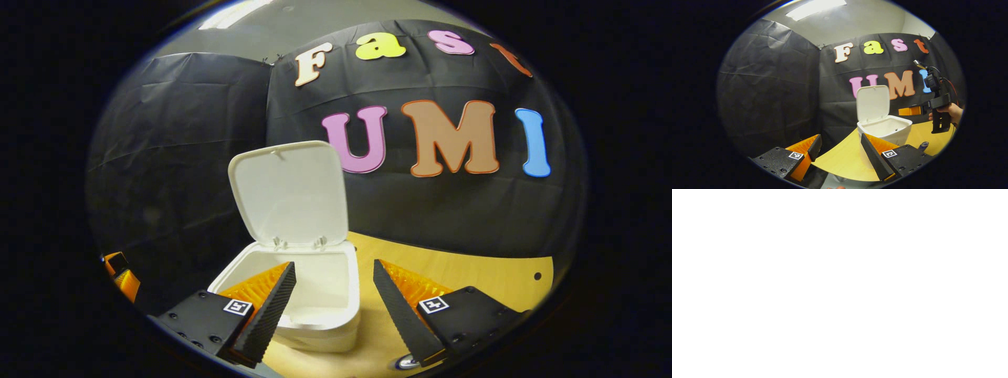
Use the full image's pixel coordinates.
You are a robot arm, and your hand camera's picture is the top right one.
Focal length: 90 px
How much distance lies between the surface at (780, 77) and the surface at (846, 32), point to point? Just about 116.6 cm.
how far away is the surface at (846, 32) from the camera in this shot Estimated at 91.8 cm.
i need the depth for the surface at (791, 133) Roughly 50.4 cm.
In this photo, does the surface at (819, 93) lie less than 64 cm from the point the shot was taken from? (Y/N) N
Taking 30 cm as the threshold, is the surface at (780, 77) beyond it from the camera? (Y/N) Y
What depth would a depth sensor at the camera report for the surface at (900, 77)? 64.9 cm or so.
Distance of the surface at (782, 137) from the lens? 41.9 cm or so.
